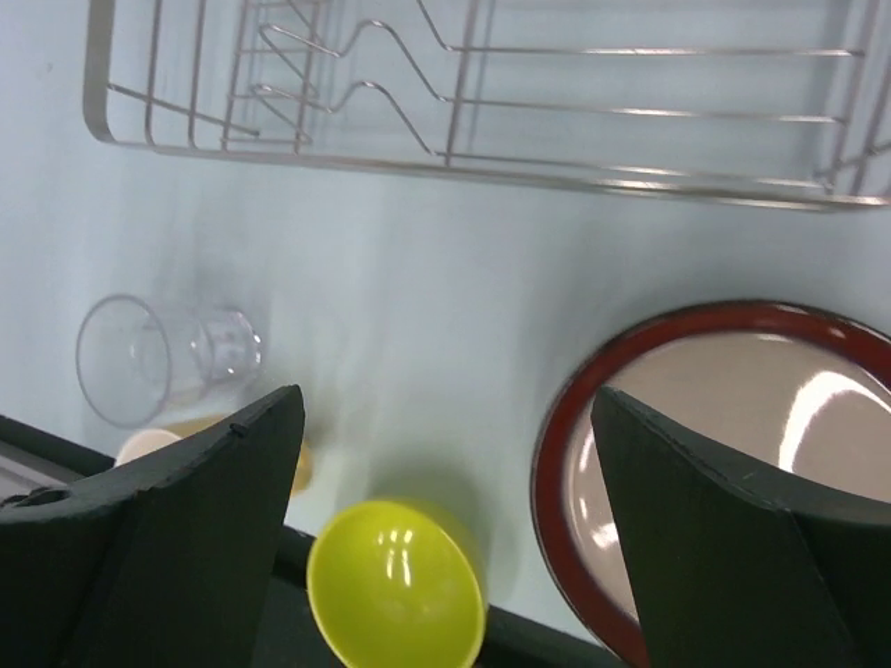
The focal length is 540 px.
gripper advance needed to reach the dark-red-rimmed beige plate at pixel (719, 384)	7.1 cm
hand lateral shift for the lime-green bowl at pixel (397, 585)	left 3.0 cm
forward reach from fingertips to the lime-green bowl at pixel (397, 585)	0.7 cm
